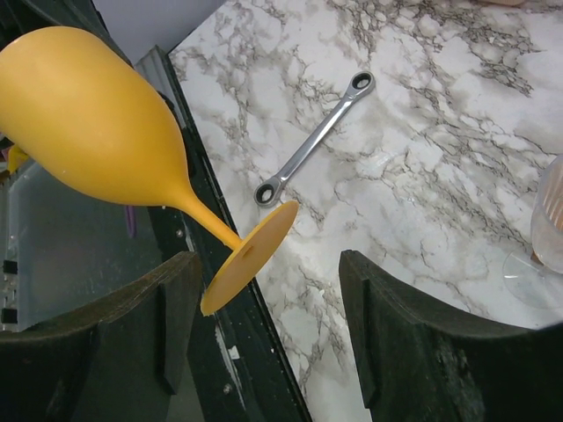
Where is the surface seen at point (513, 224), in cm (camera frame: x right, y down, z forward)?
(22.4, 1.1, 33.3)

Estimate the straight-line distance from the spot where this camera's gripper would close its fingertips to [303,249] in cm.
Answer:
28.8

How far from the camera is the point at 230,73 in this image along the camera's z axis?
2.010ft

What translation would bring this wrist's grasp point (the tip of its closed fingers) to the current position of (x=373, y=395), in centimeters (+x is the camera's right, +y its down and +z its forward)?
(3.2, 3.4, -4.9)

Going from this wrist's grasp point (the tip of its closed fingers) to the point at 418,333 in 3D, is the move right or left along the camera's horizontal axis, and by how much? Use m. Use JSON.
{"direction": "right", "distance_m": 0.032}

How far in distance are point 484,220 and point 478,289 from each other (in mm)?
70

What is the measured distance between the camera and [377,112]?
44.6cm

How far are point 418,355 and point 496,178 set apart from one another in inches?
13.89

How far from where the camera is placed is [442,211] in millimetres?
369

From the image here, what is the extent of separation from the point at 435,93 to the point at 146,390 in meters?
0.44

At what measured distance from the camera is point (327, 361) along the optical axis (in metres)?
0.38

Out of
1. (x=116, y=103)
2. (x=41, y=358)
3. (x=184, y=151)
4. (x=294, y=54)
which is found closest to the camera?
(x=41, y=358)

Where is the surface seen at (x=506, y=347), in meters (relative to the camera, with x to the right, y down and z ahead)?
(0.028, 0.017, 0.043)

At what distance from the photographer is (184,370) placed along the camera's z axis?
458mm

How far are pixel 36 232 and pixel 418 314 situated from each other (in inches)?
35.25

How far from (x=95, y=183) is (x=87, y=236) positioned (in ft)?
1.83

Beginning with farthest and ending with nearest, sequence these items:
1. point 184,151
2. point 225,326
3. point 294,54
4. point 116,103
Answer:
point 294,54
point 225,326
point 184,151
point 116,103

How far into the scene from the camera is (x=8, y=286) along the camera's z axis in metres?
0.73

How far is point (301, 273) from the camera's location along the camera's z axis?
0.42 meters

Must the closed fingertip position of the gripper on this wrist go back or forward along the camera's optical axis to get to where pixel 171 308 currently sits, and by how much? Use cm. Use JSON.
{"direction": "back", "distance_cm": 4.0}

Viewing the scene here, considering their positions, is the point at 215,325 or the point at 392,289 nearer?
the point at 392,289

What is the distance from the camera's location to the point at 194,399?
0.44 m

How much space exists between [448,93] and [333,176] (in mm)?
166

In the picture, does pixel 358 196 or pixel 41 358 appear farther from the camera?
pixel 358 196

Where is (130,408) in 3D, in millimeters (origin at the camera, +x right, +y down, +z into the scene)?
(-36, 46, 81)

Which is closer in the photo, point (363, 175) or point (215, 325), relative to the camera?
point (363, 175)

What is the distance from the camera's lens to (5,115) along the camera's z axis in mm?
180
